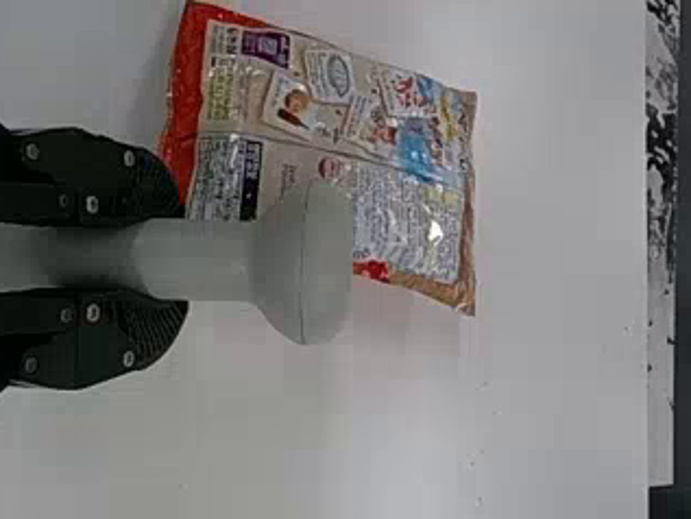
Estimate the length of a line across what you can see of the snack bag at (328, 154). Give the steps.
True size ≈ 20.4 cm
Edges: (170, 99), (472, 204)
Size in the image = √((472 − 170)² + (204 − 99)²) = 320 px
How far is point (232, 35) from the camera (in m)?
0.278
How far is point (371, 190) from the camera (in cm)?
28.1
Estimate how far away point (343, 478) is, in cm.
32.1
